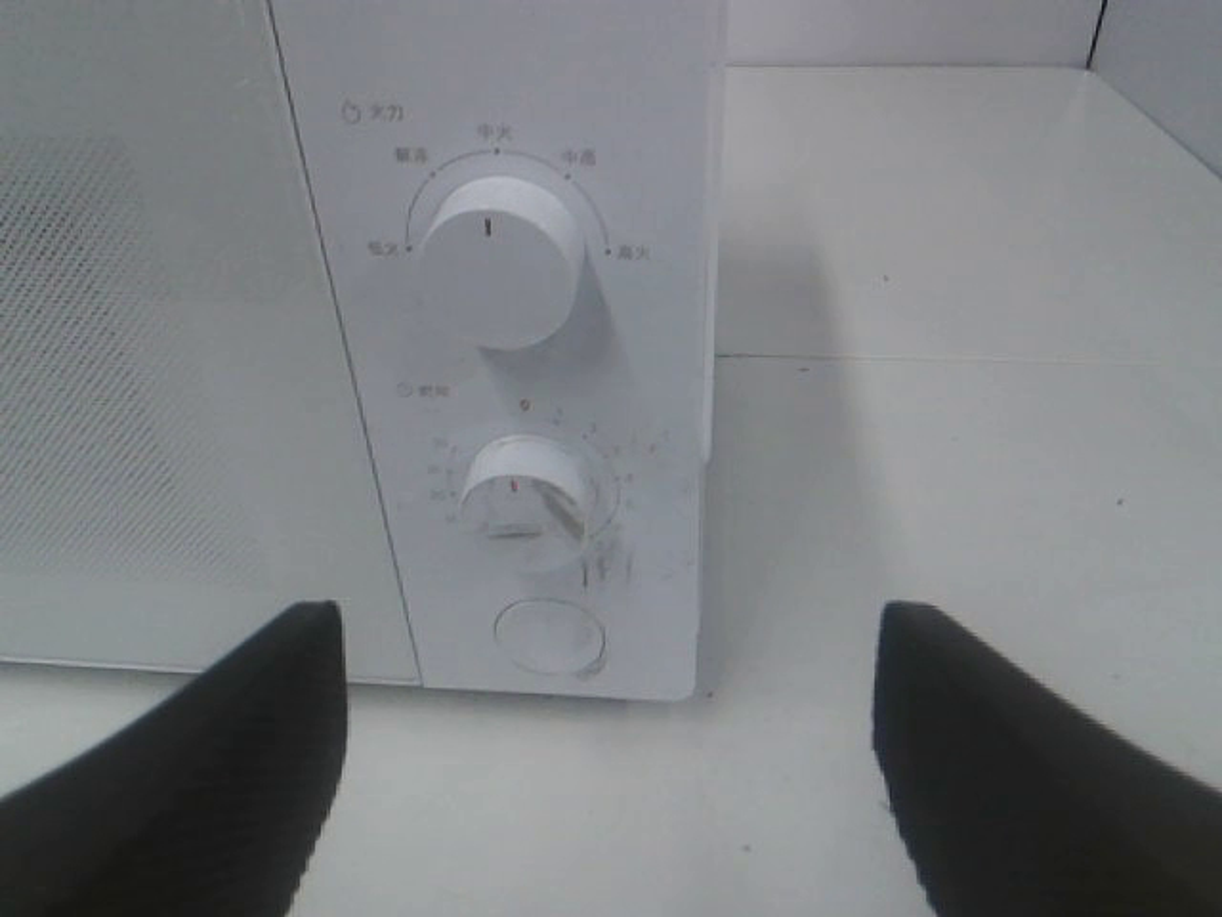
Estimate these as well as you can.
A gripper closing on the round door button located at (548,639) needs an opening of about 3.5 cm.
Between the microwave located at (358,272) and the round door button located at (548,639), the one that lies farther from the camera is the round door button.
